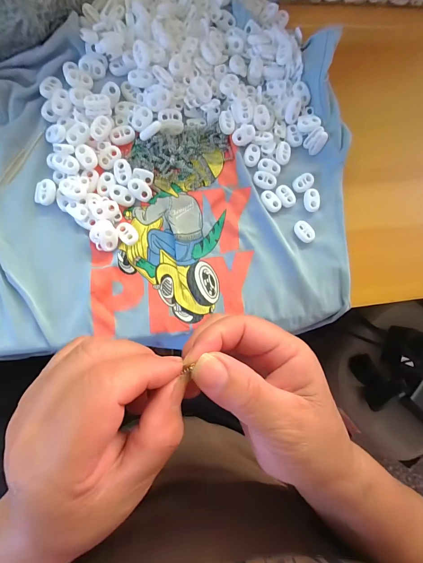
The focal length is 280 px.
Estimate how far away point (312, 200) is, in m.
0.27
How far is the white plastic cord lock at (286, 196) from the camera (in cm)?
27.1
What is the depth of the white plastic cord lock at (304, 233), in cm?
27.2
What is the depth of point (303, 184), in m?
0.27
